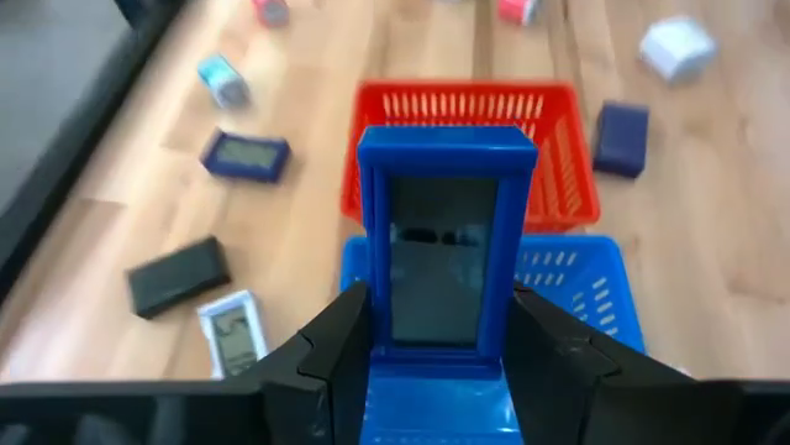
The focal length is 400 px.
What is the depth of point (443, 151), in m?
0.082
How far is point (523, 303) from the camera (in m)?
0.089
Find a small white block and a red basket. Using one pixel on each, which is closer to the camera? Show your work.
Small white block: pixel (679, 47), depth ≈ 33.8 cm
Red basket: pixel (531, 105), depth ≈ 30.3 cm
Comparison: 30.3 < 33.8
Answer: red basket
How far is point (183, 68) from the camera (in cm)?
38.9
